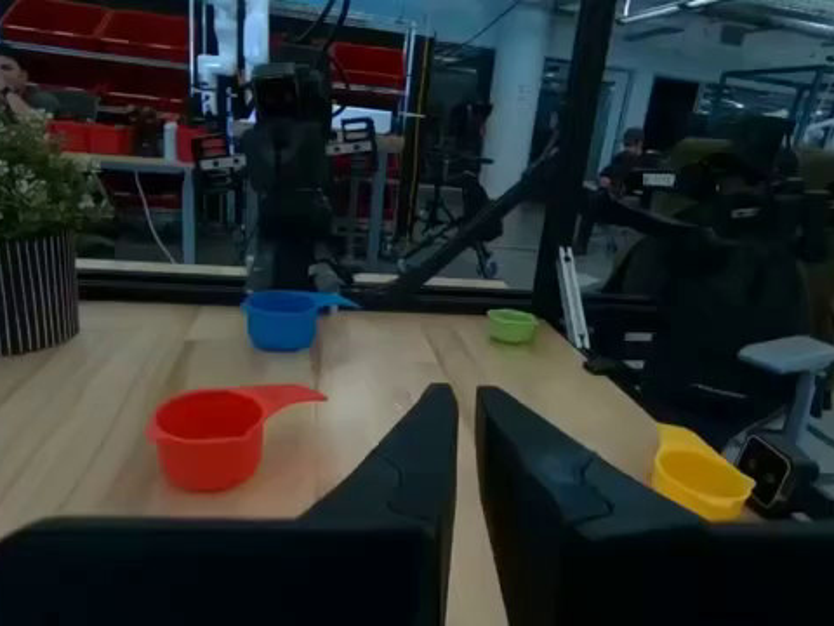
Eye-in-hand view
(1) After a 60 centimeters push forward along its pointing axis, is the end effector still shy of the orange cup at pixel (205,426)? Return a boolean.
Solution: false
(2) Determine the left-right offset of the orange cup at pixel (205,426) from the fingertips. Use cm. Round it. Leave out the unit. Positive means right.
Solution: -18
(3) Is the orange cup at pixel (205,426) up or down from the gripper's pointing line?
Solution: down
